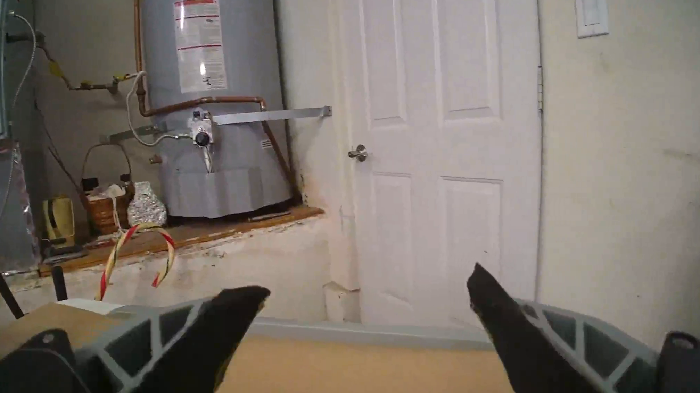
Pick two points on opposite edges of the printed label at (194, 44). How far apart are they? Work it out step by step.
True size: about 18.7 cm
Edge pixels: (176, 46), (222, 42)
Apparent size = sqrt((222 - 176)^2 + (46 - 42)^2) = 46 px
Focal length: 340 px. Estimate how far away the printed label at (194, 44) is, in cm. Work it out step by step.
Depth = focal length * true size / apparent size = 340 * 18.7 / 46 = 138.2 cm
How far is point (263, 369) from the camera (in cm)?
26.0
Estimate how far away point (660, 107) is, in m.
0.57
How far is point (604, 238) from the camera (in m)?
0.71
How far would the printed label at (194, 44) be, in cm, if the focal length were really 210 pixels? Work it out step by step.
Depth = focal length * true size / apparent size = 210 * 18.7 / 46 = 85.4 cm
